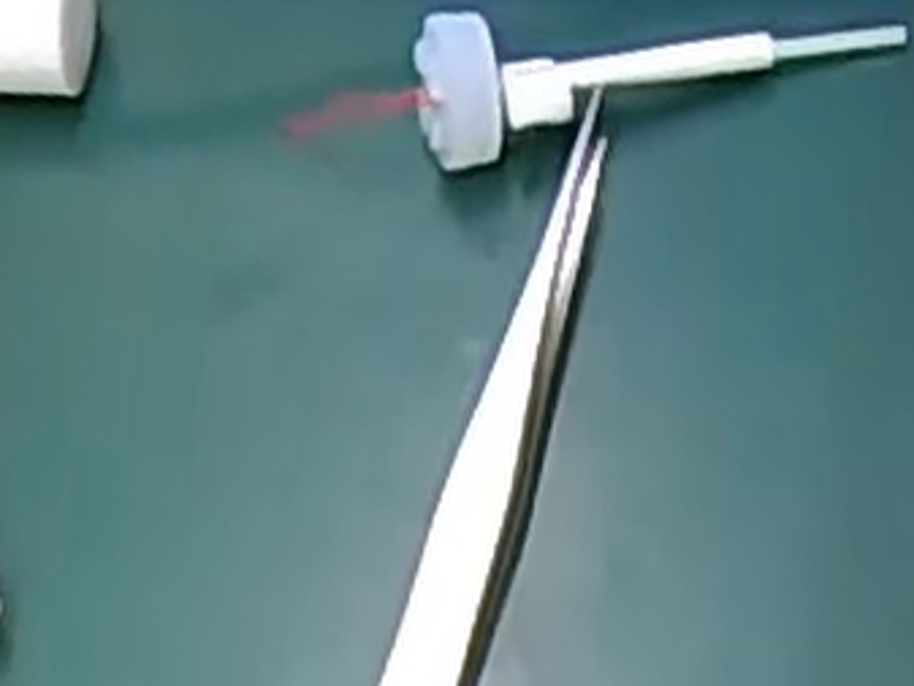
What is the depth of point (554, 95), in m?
0.279
